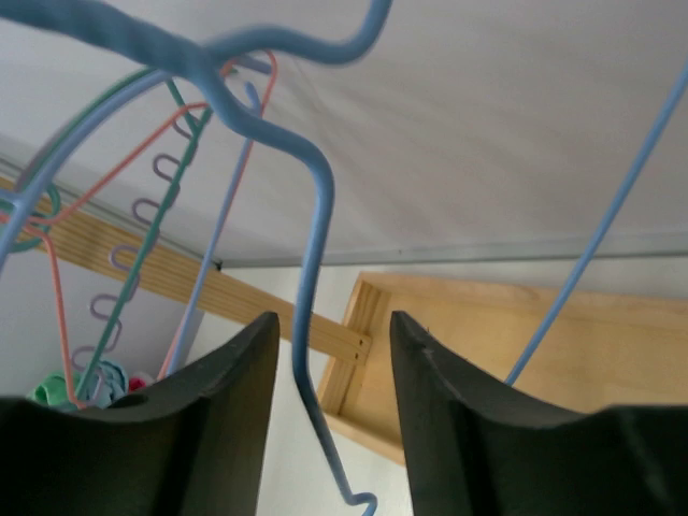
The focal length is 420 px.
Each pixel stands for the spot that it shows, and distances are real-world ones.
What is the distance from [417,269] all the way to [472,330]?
15.0 cm

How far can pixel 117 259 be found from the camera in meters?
0.398

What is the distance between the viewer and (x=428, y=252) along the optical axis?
0.677 meters

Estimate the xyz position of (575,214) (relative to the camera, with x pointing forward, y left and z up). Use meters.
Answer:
(0.481, -0.267, 0.054)

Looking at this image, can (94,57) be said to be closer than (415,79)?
No

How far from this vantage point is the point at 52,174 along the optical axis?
0.237 meters

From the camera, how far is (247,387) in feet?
0.318

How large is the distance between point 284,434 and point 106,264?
44.1 centimetres

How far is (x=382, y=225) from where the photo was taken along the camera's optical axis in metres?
0.654

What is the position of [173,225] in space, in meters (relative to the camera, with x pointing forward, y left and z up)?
(0.954, 0.387, 0.083)

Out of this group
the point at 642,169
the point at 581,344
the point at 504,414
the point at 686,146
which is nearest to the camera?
the point at 504,414

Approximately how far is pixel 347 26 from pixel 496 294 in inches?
13.40

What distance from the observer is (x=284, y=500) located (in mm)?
648

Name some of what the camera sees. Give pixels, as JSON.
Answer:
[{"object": "hanger", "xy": [325, 216]}]

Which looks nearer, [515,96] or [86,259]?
[515,96]

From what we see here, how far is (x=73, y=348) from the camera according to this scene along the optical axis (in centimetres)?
93.3

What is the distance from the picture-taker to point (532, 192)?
0.468 m

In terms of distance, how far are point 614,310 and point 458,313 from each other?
7.70 inches
